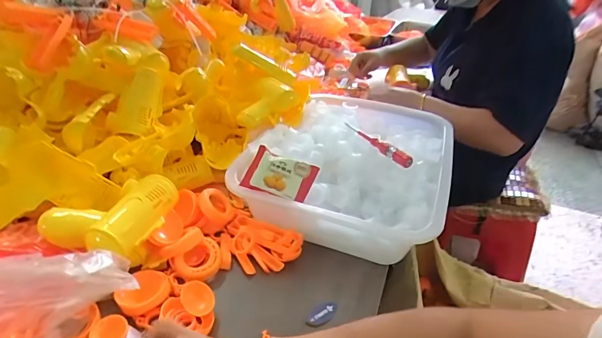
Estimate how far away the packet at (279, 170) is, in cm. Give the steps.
Endpoints: (249, 165), (310, 189)
True size ≈ 8.7 cm
Size in pixels = sqrt((310 - 249)^2 + (189 - 165)^2) = 66 px
Focal length ≈ 380 px
Distance = focal length * true size / size in pixels = 380 * 8.7 / 66 = 50.1 cm
